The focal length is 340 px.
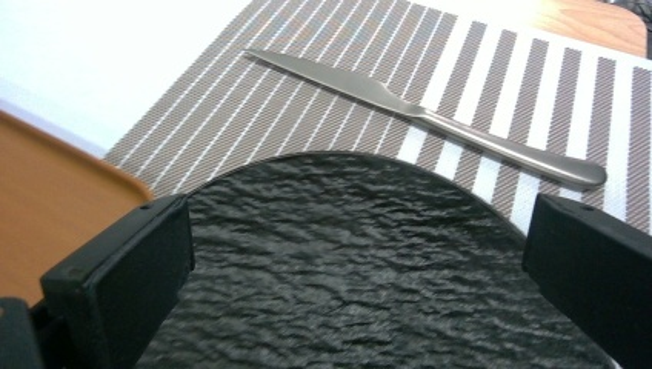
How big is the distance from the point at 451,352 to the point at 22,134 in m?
0.250

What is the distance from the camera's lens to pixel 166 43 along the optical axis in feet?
0.777

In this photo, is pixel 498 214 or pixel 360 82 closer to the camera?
pixel 498 214

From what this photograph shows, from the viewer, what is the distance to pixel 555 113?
211 mm

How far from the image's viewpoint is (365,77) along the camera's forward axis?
219 millimetres

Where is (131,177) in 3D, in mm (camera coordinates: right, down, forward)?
(-99, -3, 170)

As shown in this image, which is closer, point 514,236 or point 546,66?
point 514,236

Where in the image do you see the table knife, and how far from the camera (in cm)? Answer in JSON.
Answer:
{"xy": [431, 116], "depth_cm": 20.3}

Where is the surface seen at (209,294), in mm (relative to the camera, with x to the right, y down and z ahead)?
(-49, 47, 141)

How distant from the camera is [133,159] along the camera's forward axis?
19.1 centimetres

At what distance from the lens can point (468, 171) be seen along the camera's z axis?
190mm

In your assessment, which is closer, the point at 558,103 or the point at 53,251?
the point at 53,251

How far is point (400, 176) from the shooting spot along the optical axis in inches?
6.38

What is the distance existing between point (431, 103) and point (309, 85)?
0.260ft

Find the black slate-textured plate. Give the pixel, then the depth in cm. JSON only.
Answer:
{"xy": [369, 260], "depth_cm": 15.1}

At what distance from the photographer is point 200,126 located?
20.2cm

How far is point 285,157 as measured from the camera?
16.5 centimetres

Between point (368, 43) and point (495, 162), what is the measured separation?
12.1 cm

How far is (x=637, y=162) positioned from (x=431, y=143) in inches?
4.76
